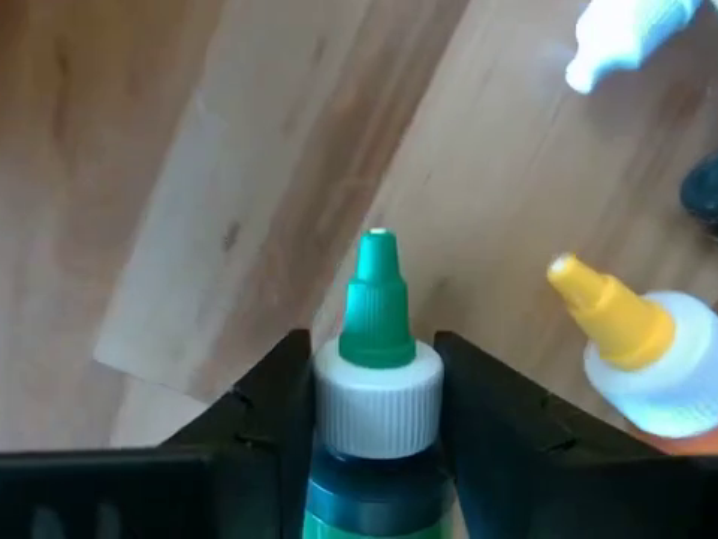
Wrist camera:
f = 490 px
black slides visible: no
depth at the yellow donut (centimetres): not visible
lens-to-green-capped bottle distance (centimetres): 9.0
depth at the yellow-tipped neighbour (centimetres): 9.3
depth to pixel (486, 325) (centimetres): 11.7
